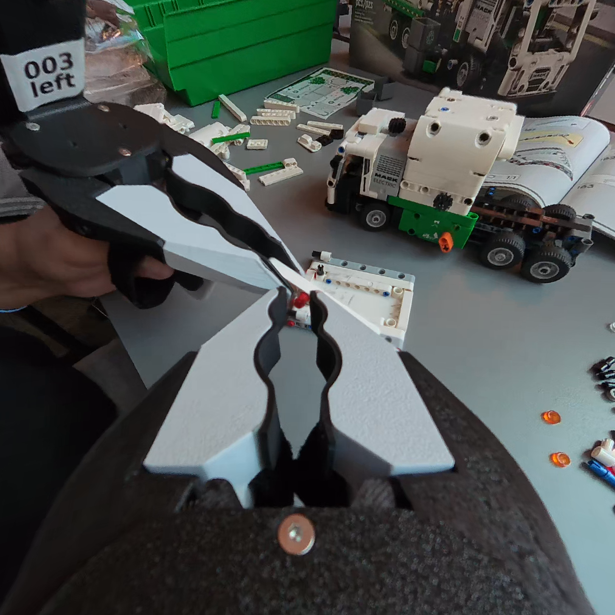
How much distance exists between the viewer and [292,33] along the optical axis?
48.7 cm

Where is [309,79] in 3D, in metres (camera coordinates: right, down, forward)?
(0.003, -0.365, 0.515)

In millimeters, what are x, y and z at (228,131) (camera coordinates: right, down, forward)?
(-103, -226, 408)

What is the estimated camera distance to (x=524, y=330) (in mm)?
230

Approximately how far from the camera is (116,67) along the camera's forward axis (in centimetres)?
43.6

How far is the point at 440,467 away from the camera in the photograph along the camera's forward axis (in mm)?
62

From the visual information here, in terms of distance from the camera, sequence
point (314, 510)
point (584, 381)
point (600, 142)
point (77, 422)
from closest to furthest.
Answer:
point (314, 510)
point (584, 381)
point (77, 422)
point (600, 142)

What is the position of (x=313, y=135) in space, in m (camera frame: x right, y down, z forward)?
(0.008, -0.222, 0.412)

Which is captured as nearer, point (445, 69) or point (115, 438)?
point (115, 438)

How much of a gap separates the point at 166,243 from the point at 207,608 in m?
0.136

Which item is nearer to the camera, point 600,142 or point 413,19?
point 600,142

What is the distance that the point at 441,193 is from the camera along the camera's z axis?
23.1 centimetres

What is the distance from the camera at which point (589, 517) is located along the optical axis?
0.524ft

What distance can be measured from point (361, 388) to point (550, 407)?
18.7 cm

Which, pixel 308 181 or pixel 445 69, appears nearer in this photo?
pixel 308 181

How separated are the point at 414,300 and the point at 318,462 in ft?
0.477

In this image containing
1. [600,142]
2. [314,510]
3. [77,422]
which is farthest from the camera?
[600,142]

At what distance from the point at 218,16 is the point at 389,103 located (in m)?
0.251

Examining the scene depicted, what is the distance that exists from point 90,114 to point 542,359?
12.72 inches

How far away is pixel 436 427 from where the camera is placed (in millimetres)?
70

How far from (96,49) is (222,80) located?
0.518 ft

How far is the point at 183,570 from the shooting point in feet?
0.141

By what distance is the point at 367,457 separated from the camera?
2.53 inches
